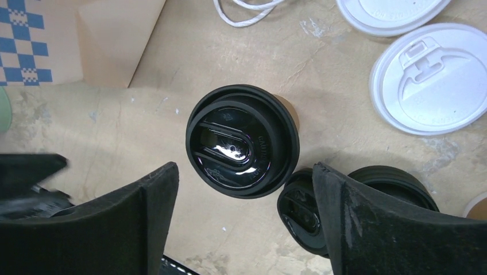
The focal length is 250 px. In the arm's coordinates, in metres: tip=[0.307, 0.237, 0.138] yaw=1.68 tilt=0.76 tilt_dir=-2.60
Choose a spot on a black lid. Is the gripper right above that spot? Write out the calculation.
Black lid: at (242, 140)
Where the gripper would land: (258, 156)
Offset right in the picture ~ -0.012 m
Offset up in the picture ~ 0.010 m
Picture right, in the arm's axes = (cos(yaw), sin(yaw)) = (cos(1.68), sin(1.68)) = (-0.109, 0.994)
Picture up, in the arm's axes = (-sin(yaw), cos(yaw)) = (-0.994, -0.109)
Move = offset right * picture right + offset up * picture up = -0.012 * (-0.109, 0.994) + 0.010 * (-0.994, -0.109) = (-0.009, -0.013) m
Target = tip + move = (0.307, 0.237) + (-0.009, -0.013) = (0.298, 0.224) m
Distance to move = sqrt((-0.009)**2 + (-0.013)**2) = 0.016 m
Lined up (within 0.02 m)? 0.016 < 0.02, so yes
